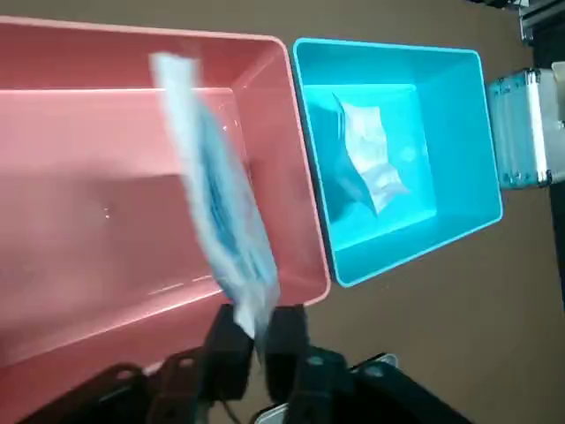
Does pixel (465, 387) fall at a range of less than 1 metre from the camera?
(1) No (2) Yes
(2) Yes
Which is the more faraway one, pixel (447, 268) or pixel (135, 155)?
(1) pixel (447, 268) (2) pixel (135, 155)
(1) pixel (447, 268)
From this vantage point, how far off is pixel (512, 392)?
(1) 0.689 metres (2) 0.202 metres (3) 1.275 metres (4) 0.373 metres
(1) 0.689 metres
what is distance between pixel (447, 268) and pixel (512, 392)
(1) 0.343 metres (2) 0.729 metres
(1) 0.343 metres
